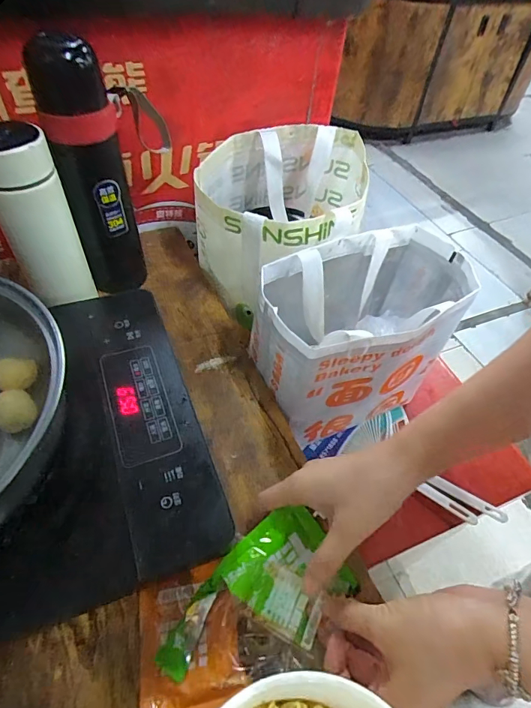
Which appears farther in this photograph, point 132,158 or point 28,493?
point 132,158

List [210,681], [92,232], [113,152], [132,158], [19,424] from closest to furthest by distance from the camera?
[210,681] → [19,424] → [113,152] → [92,232] → [132,158]

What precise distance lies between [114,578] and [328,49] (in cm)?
63.7

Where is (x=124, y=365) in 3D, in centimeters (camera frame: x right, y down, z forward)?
(-12.8, 1.1, 38.0)

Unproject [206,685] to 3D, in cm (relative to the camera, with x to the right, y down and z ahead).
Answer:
(-4.0, 22.3, 28.1)

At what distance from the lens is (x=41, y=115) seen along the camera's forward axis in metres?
0.363

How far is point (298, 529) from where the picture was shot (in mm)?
322

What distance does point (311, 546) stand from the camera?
32.5 cm

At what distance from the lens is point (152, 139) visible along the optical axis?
0.491m

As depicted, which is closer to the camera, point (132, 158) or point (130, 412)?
point (130, 412)

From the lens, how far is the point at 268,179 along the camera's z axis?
0.580 meters

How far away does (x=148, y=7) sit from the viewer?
0.447m

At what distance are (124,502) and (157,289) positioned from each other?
0.957 feet

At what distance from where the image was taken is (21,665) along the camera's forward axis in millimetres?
291

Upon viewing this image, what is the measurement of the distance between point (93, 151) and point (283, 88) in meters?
0.283

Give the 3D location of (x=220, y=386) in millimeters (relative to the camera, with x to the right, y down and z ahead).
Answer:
(-47, 34, 439)

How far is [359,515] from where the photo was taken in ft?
0.925

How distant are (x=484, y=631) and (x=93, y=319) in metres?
0.388

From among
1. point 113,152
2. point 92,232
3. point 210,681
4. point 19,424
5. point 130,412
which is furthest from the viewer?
point 92,232

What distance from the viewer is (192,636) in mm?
301

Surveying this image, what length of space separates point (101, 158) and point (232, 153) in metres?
0.199

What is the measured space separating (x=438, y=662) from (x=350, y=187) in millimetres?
563
